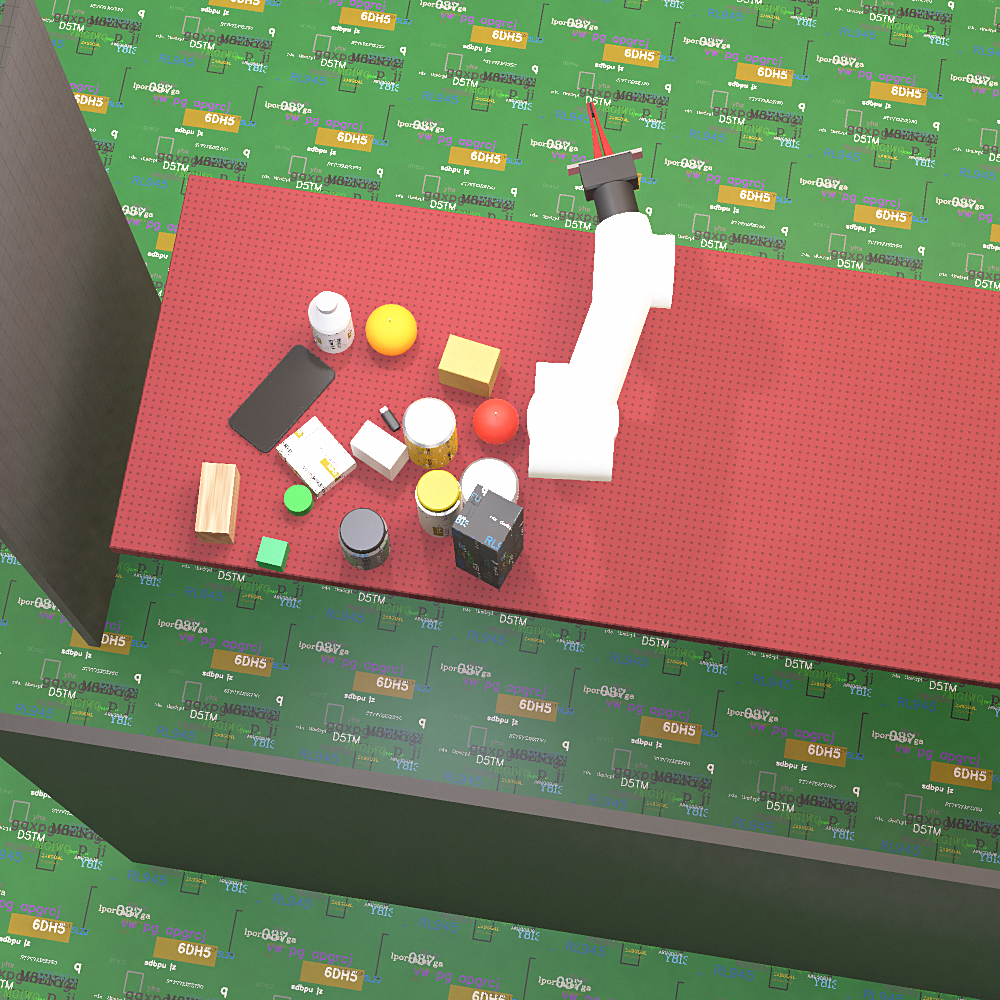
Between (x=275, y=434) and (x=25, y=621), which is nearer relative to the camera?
(x=275, y=434)

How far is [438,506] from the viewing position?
126.31 inches

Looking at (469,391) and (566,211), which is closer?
(469,391)

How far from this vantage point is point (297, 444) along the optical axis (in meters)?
3.353

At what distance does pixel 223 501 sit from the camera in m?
3.296

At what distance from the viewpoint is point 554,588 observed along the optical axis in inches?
130.60

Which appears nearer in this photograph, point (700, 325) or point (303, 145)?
point (700, 325)

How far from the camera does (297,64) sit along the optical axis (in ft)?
14.216

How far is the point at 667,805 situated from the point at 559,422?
109.8 centimetres

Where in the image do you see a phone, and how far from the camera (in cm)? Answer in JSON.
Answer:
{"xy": [281, 398], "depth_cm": 339.2}

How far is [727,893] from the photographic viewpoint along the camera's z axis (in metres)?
3.082

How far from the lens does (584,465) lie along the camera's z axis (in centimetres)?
306.3

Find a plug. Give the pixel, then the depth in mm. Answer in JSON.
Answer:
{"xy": [390, 419], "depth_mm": 3377}

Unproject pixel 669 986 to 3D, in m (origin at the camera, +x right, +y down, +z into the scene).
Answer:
(0.278, 0.798, 3.864)

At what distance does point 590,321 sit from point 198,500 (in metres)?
0.607

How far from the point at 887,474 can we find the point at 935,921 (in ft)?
2.197

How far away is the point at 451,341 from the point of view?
3.351 m

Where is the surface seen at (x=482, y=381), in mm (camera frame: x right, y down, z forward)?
(-25, -168, 3335)

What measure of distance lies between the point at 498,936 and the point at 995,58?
6.013 feet
